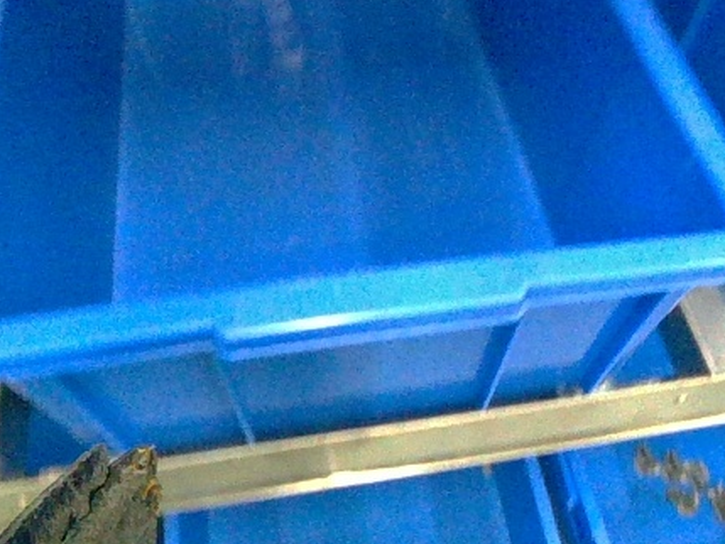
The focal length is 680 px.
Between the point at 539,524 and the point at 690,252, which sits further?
the point at 539,524

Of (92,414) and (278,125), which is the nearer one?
(92,414)

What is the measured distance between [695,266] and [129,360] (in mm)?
231

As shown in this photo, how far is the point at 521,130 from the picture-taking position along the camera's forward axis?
543 mm

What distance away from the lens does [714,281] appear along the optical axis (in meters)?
0.281

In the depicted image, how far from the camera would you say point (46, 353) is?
0.251 meters

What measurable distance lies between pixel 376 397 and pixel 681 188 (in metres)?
0.194

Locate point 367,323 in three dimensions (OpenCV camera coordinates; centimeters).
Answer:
(0.2, 2.0, 25.5)

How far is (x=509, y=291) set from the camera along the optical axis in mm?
260

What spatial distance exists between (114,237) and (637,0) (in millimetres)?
376

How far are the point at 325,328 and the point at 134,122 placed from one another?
386 millimetres

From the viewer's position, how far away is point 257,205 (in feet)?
1.702

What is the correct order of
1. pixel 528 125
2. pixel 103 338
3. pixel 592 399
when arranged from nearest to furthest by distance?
pixel 103 338, pixel 592 399, pixel 528 125

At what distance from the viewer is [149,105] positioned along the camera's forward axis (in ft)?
1.896

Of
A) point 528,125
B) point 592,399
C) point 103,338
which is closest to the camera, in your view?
point 103,338

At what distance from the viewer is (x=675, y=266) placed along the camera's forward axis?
0.271 m

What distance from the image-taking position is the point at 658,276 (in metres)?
0.271

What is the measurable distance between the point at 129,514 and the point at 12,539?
0.016m

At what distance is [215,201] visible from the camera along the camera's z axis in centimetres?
52.1

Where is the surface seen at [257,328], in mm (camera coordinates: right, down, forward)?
(-39, 21, 251)

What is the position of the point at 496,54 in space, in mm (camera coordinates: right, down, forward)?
(115, -185, 586)

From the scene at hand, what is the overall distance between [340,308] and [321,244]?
0.248 m

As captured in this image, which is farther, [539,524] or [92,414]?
[539,524]
